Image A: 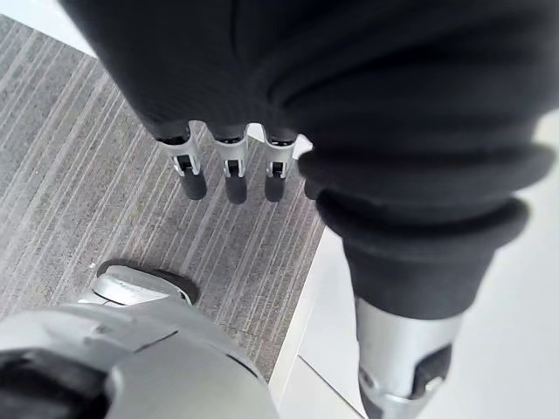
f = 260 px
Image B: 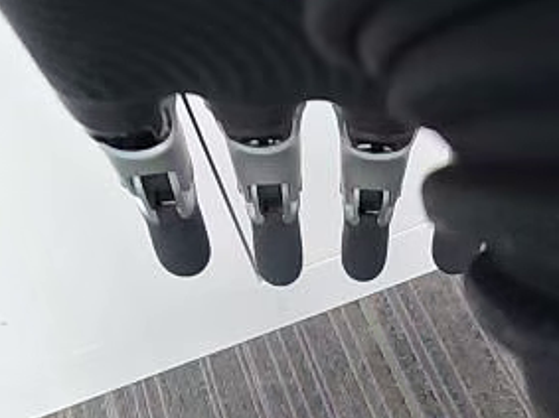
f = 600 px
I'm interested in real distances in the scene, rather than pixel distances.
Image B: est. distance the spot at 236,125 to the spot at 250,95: 5.0 centimetres
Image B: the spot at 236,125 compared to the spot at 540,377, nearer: The spot at 540,377
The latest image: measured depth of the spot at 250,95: 9.4 centimetres
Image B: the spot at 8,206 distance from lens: 44.9 centimetres
